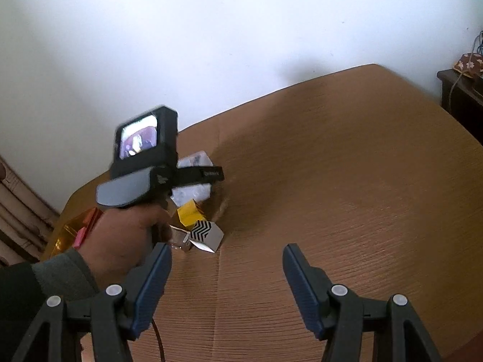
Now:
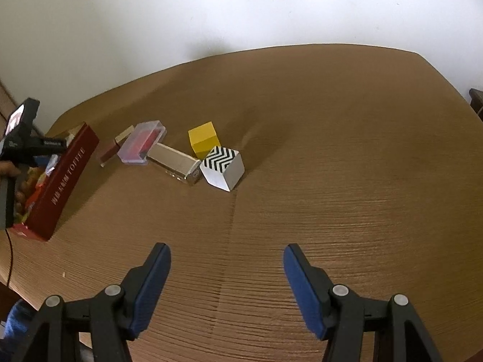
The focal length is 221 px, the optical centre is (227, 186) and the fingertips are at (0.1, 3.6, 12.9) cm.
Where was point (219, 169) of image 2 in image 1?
[201, 239]
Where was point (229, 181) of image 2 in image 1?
[212, 246]
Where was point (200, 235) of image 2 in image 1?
[196, 288]
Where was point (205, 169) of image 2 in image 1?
[192, 240]
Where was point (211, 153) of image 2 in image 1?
[195, 226]
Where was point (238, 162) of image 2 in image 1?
[216, 230]
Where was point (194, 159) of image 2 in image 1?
[186, 231]
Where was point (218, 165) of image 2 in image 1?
[200, 236]
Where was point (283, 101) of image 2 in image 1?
[250, 163]
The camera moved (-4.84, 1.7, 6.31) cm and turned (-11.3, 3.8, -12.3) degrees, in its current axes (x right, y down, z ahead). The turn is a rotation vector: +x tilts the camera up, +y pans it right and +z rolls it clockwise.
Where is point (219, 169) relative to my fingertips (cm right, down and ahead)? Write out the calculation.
Same point in image 1: (201, 239)
Lens distortion: small
Corrected for the turn = (201, 239) rotated by (11.3, -3.8, 12.3) degrees = (181, 187)
Disparity in x = 181 − 219 = -38 px
Pixels from centre = 181 − 227 = -46 px
Depth = (focal length × move right − pixels from centre × move ahead) ÷ disparity = (221 × (-4.84) − (-46) × 6.31) ÷ (-38) = (-1069.64 − (-290.26)) ÷ (-38) = -779.38 ÷ (-38) = 20.5 cm
Right of the camera = (x − centre x) × depth ÷ focal length = (219 − 227) × 20.5 ÷ 221 = -0.7 cm
Down from the camera = (y − centre y) × depth ÷ focal length = (169 − 186) × 20.5 ÷ 221 = -1.6 cm
From the fingertips = (right, down, depth) − fingertips = (-0.7, -1.6, 20.5) − (0.1, 3.6, 12.9) = (-0.8, -5.2, 7.6) cm
Would the fingertips close on that exact spot? no
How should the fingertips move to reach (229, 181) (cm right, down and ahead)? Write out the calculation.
Same point in image 1: (212, 246)
Lens distortion: small
Corrected for the turn = (212, 246) rotated by (11.3, -3.8, 12.3) degrees = (190, 196)
Disparity in x = 190 − 229 = -39 px
Pixels from centre = 190 − 227 = -37 px
Depth = (focal length × move right − pixels from centre × move ahead) ÷ disparity = (221 × (-4.84) − (-37) × 6.31) ÷ (-39) = (-1069.64 − (-233.47)) ÷ (-39) = -836.17 ÷ (-39) = 21.4 cm
Right of the camera = (x − centre x) × depth ÷ focal length = (229 − 227) × 21.4 ÷ 221 = 0.2 cm
Down from the camera = (y − centre y) × depth ÷ focal length = (181 − 186) × 21.4 ÷ 221 = -0.5 cm
From the fingertips = (right, down, depth) − fingertips = (0.2, -0.5, 21.4) − (0.1, 3.6, 12.9) = (0.1, -4.1, 8.5) cm
Would the fingertips close on that exact spot? no
